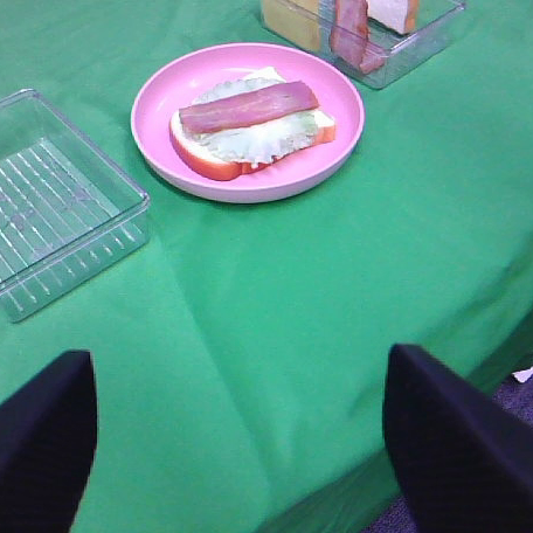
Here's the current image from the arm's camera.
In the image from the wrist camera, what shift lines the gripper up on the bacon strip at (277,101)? 0.043 metres to the right, 0.001 metres up
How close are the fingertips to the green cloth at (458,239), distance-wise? Roughly 0.383 metres
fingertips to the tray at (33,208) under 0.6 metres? Yes
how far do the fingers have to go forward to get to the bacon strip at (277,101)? Roughly 0.432 metres
